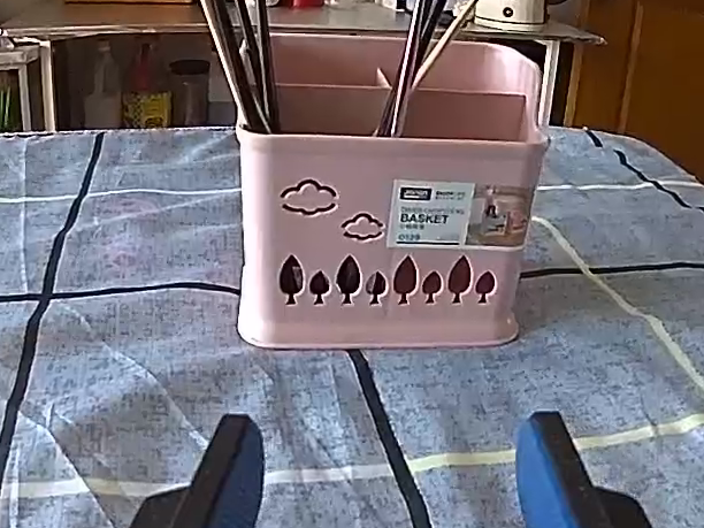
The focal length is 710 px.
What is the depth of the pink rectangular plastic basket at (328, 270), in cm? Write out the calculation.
Real span ≈ 13.6 cm
Opposite edges: (242, 192), (533, 192)
Apparent span = 533 - 242 = 291 px
Distance from the camera = focal length · real span / apparent span = 710 · 13.6 / 291 = 33.2 cm
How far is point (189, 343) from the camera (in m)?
0.336
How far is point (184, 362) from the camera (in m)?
0.318
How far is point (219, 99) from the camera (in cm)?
157.0
